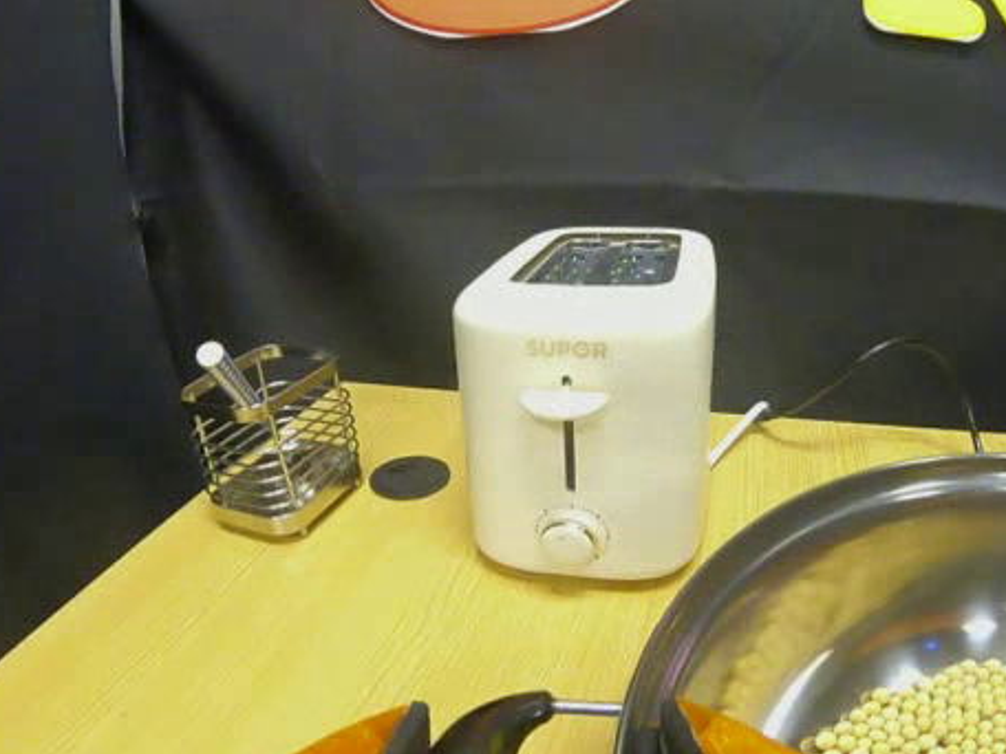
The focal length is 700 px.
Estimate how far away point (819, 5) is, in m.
0.469
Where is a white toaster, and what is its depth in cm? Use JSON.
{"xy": [583, 322], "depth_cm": 28.3}
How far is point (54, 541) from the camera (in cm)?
55.2
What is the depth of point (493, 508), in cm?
33.6
